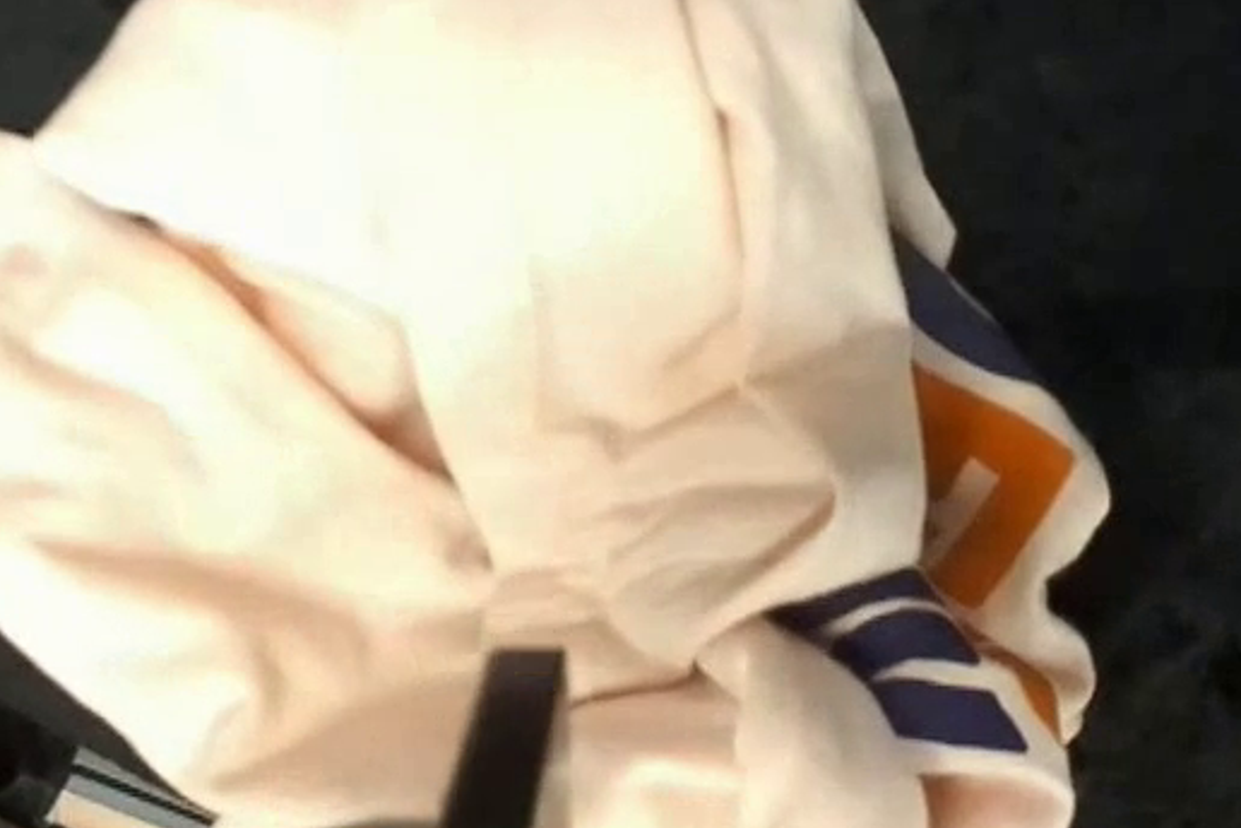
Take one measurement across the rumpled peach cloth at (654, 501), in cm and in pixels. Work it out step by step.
Real span ≈ 16.1 cm
Edge pixels: (50, 675), (1042, 390)
Apparent span = √((1042 - 50)² + (675 - 390)²) = 1032 px
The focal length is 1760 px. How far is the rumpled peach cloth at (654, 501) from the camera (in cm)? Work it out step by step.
Depth = focal length · real span / apparent span = 1760 · 16.1 / 1032 = 27.5 cm
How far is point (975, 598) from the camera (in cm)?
26.6
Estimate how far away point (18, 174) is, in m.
0.294
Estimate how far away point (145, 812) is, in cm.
82.3
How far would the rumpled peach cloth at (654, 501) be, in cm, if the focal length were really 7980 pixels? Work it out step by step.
Depth = focal length · real span / apparent span = 7980 · 16.1 / 1032 = 124.5 cm
